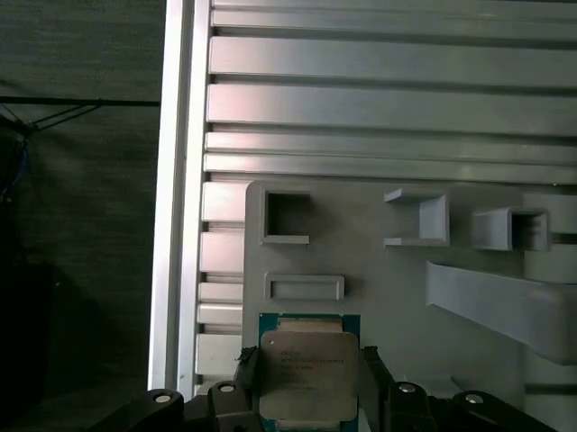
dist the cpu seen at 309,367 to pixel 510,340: 207mm
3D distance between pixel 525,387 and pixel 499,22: 295mm
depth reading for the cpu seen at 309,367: 153mm
